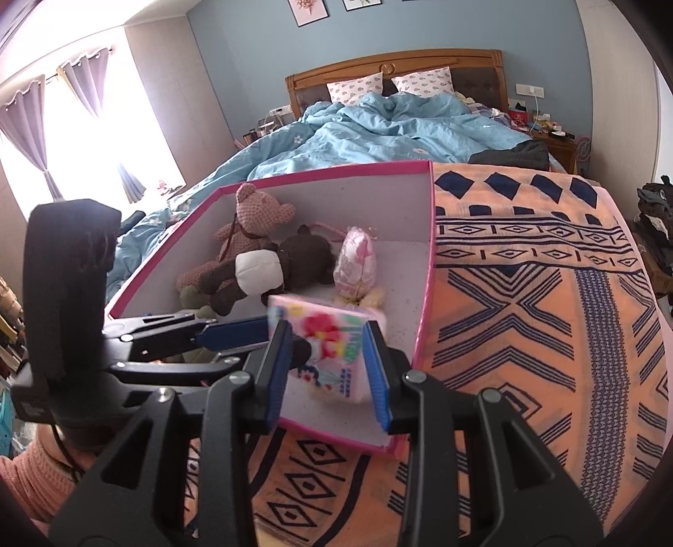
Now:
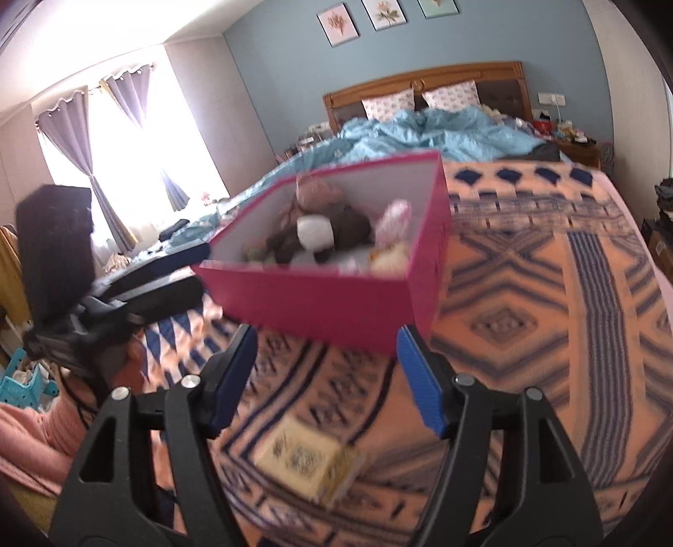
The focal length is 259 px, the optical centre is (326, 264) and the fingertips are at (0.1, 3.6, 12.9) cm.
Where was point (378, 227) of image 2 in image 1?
[336, 264]
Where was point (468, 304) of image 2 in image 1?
[461, 379]
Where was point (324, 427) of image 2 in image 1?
[287, 528]
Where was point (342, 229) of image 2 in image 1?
[295, 262]
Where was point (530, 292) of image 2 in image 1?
[535, 362]
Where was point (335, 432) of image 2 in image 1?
[300, 535]
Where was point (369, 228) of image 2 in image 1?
[329, 259]
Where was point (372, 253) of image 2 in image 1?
[334, 299]
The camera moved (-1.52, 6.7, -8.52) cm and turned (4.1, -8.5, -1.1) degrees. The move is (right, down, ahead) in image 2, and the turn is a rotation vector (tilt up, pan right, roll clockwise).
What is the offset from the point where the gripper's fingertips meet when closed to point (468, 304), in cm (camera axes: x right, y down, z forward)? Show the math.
Same point in image 1: (461, 379)
Lens distortion: too large to triangulate
Depth by eye: about 23.2 cm
Right of the camera: about 14.5 cm
Down from the camera: about 4.1 cm
Offset = (right, down, depth) - fingertips = (14.5, 4.1, 23.2) - (0.1, 3.6, 12.9) = (14.4, 0.5, 10.3) cm
Would the fingertips close on that exact spot? no
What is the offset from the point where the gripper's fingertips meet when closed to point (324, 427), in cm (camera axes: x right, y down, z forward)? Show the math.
Same point in image 1: (287, 528)
Lens distortion: too large to triangulate
Depth by eye: about 19.2 cm
Right of the camera: about -0.1 cm
Down from the camera: about 14.1 cm
Offset = (right, down, depth) - fingertips = (-0.1, 14.1, 19.2) - (0.1, 3.6, 12.9) = (-0.2, 10.5, 6.3) cm
Would the fingertips close on that exact spot? no
